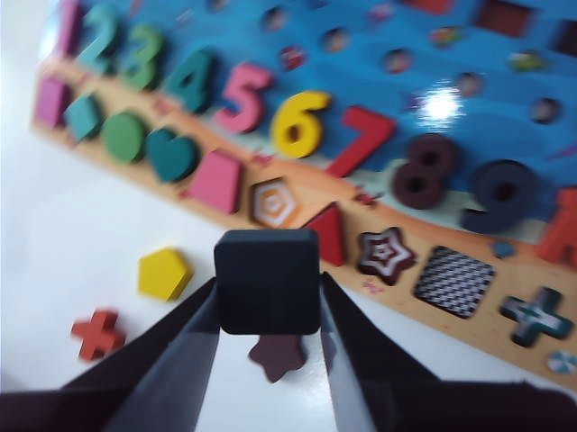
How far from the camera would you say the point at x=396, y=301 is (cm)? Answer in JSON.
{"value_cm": 25.0}
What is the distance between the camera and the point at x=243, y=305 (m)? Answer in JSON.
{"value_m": 0.114}
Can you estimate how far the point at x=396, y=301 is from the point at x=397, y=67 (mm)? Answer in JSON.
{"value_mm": 136}
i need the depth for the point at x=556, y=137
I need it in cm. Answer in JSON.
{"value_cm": 20.4}
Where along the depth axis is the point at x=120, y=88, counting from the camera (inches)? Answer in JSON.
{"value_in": 11.1}
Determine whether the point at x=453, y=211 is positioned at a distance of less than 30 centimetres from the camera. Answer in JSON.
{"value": true}
